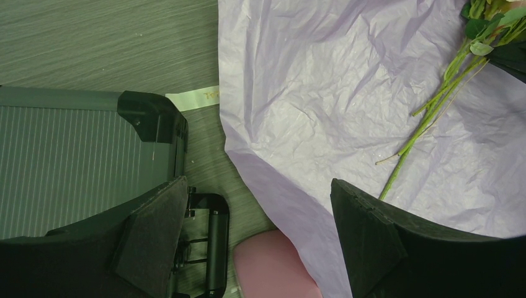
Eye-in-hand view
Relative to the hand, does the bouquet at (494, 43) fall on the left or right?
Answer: Right
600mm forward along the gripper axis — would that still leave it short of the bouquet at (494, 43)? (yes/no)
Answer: No
